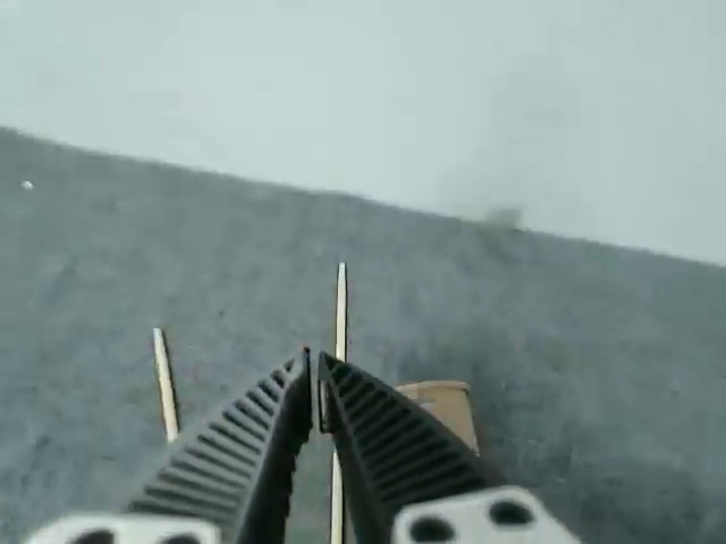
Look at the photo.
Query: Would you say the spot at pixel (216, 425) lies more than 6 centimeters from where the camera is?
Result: Yes
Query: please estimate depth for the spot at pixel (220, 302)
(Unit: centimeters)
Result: 34.4 centimeters
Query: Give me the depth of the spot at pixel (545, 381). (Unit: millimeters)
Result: 330 millimeters
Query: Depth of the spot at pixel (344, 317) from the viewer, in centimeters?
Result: 34.5 centimeters
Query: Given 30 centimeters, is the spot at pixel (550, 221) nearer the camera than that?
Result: No
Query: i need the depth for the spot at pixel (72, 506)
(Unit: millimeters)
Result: 266 millimeters
